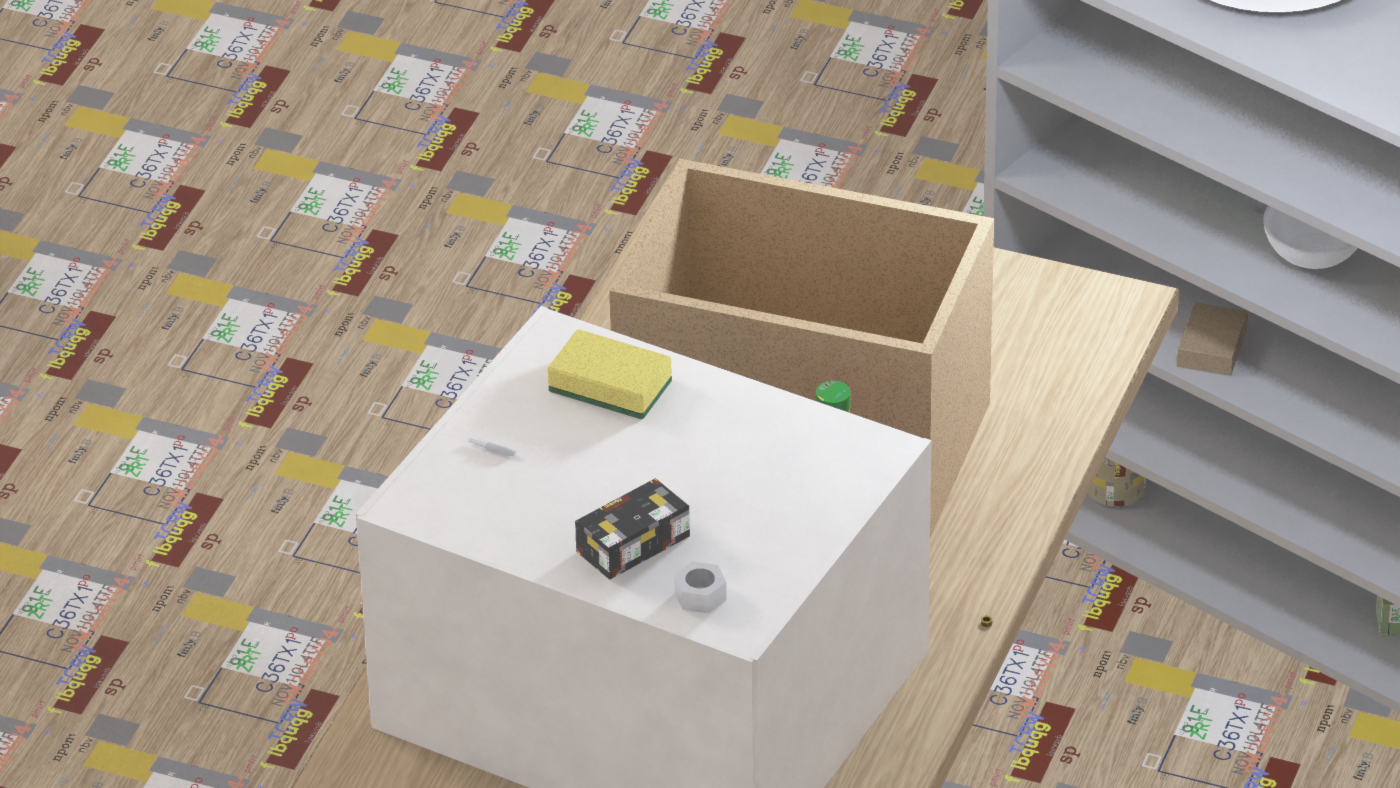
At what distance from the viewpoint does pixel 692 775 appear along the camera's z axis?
4926 millimetres

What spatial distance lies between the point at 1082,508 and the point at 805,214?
121.5 cm

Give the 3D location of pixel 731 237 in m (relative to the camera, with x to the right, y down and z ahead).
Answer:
(0.029, -0.144, 5.381)

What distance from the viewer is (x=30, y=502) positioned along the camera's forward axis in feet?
21.40

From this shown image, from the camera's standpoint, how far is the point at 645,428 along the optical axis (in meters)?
5.03

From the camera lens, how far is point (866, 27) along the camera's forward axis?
7.17m

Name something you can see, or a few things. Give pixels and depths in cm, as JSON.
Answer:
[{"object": "nut", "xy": [698, 579], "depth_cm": 486.8}, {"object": "sponge", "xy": [610, 374], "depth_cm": 504.1}]

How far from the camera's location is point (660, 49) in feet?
23.44

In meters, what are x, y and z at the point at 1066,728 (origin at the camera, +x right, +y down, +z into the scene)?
(0.391, 0.357, 6.221)

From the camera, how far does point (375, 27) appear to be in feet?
23.59

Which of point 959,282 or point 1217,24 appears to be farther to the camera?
point 1217,24

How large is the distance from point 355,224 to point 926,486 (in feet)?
6.47

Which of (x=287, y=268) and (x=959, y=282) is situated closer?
(x=959, y=282)

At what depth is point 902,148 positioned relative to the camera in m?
6.99

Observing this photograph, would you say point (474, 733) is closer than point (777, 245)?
Yes

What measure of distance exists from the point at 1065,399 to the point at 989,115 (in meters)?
0.79

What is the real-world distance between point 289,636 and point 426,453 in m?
1.37

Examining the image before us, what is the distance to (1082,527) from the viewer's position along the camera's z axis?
644.5cm
